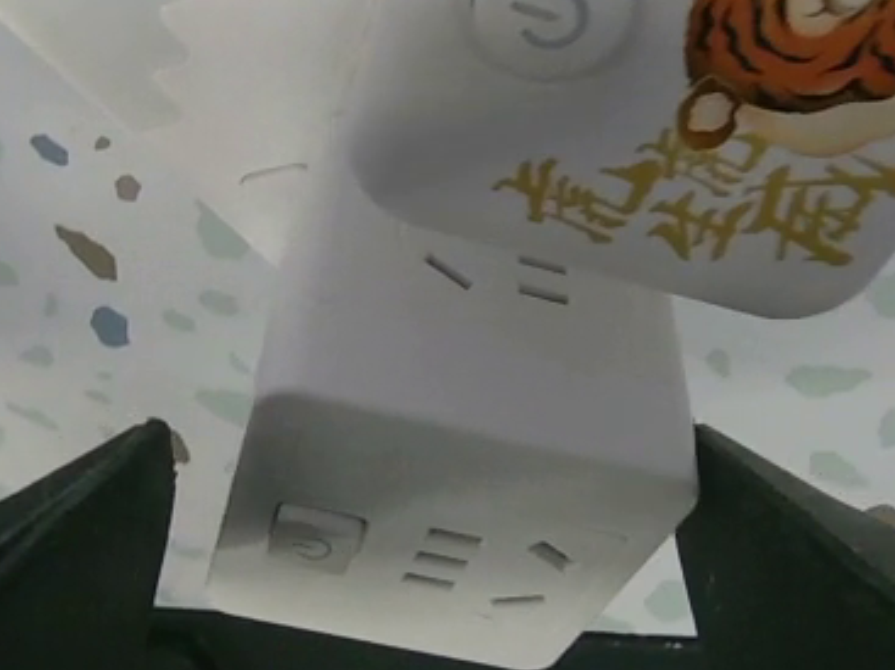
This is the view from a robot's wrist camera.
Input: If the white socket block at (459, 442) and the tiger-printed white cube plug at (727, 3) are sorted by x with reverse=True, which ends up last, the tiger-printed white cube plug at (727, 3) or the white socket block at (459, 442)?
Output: The white socket block.
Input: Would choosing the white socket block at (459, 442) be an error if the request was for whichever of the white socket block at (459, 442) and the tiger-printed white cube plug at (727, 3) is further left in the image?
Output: No.
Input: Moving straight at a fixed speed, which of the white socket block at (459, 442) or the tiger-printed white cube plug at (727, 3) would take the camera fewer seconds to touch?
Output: The tiger-printed white cube plug.
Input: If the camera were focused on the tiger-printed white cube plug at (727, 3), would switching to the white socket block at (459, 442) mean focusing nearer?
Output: No.
